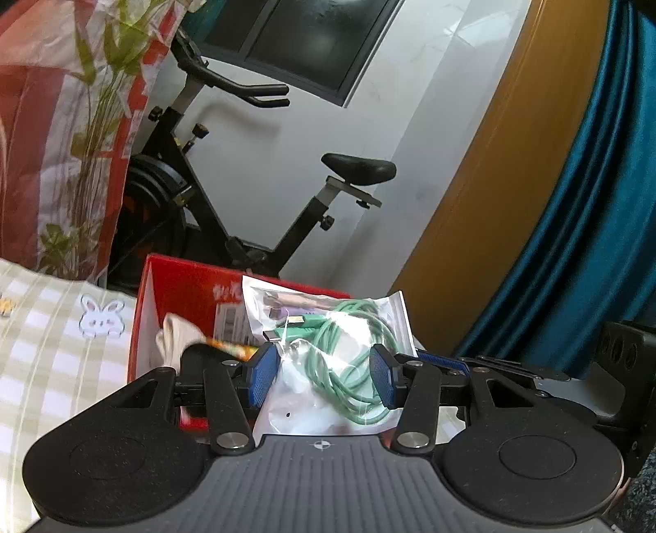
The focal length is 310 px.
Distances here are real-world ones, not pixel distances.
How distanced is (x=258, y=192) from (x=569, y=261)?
3.823 feet

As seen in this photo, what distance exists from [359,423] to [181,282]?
29.1 centimetres

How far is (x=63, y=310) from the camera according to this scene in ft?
1.043

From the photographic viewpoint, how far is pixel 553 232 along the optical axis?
719mm

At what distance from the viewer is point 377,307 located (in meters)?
0.215

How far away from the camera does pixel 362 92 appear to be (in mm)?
1092

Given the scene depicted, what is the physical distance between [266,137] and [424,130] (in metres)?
0.627

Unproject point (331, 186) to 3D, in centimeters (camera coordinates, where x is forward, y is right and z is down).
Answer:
(97.5, 2.6, -29.9)

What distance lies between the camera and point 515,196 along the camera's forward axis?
69.9 centimetres

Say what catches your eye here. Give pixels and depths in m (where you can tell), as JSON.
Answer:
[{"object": "open red strawberry box", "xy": [176, 287], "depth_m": 0.357}, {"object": "checked tablecloth", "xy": [61, 349]}, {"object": "exercise bike", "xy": [295, 235], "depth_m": 1.030}, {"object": "white sock", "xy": [172, 340], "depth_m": 0.253}, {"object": "blue curtain", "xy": [594, 204]}]

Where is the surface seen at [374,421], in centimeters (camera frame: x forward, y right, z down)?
(16.1, 2.9, 8.2)

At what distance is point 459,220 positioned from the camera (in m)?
0.723

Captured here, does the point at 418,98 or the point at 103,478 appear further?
the point at 418,98

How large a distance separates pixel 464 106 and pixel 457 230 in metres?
0.452

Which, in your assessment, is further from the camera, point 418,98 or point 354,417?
point 418,98

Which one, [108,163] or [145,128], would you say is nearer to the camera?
[108,163]

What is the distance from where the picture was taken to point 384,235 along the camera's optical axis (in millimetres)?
1095

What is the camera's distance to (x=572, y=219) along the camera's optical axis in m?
0.676
